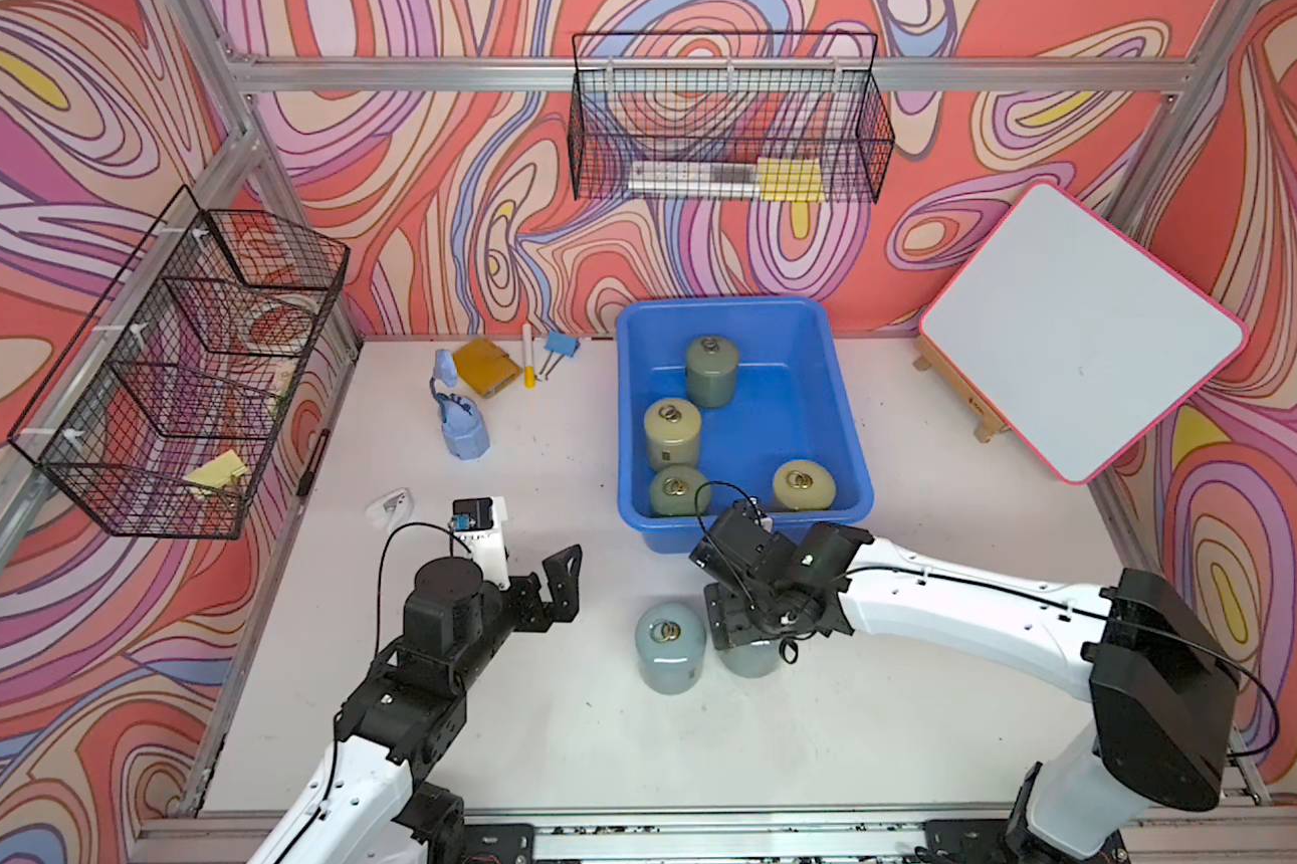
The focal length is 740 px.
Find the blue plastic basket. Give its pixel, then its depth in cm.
(790, 447), 106.9 cm
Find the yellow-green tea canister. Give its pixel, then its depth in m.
(797, 485), 0.930 m
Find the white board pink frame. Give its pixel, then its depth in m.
(1068, 357), 0.988 m
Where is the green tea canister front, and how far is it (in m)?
(674, 488), 0.925 m
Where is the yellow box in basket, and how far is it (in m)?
(780, 179), 0.836 m
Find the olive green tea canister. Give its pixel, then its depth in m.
(672, 427), 0.999 m
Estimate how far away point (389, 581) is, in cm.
71.3
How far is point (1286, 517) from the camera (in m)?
0.80
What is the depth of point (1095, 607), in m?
0.47
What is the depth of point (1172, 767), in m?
0.44
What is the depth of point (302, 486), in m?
1.08
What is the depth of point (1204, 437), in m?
0.91
